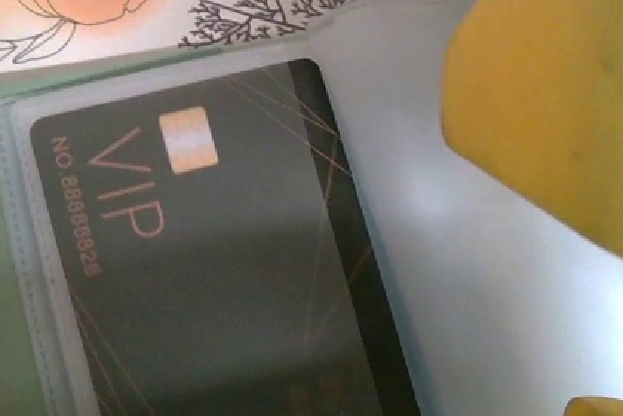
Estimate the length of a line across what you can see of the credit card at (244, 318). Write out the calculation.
True size ≈ 5.2 cm
Edge pixels: (86, 360), (382, 282)
Size in pixels = √((382 − 86)² + (360 − 282)²) = 306 px
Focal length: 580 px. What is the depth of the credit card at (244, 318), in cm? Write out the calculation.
Depth = focal length × true size / size in pixels = 580 × 5.2 / 306 = 9.9 cm
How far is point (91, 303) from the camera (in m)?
0.10
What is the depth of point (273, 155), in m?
0.10
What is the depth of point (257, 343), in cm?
9.9
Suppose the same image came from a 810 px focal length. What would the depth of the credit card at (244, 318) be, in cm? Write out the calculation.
Depth = focal length × true size / size in pixels = 810 × 5.2 / 306 = 13.8 cm
